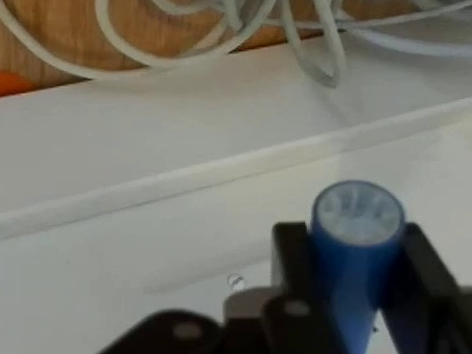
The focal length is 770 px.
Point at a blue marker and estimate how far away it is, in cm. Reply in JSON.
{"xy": [355, 210], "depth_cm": 15.9}
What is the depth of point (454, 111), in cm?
36.5
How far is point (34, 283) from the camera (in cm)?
27.2
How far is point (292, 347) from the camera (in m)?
0.12
